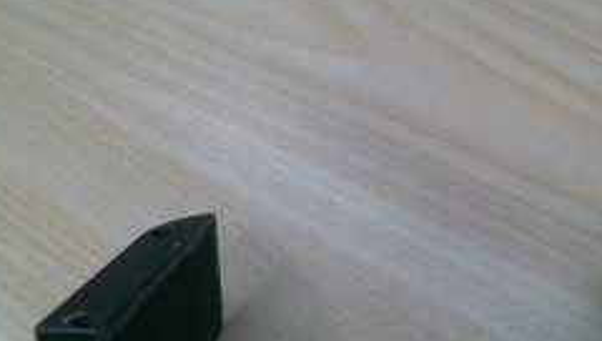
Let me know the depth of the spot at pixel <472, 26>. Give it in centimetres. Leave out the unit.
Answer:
14.0
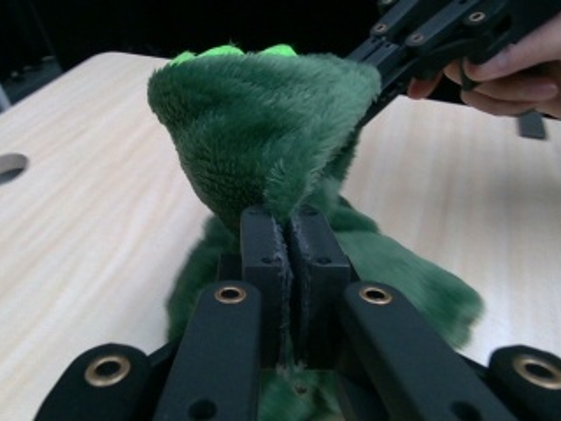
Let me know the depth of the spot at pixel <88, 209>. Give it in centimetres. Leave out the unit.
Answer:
28.9
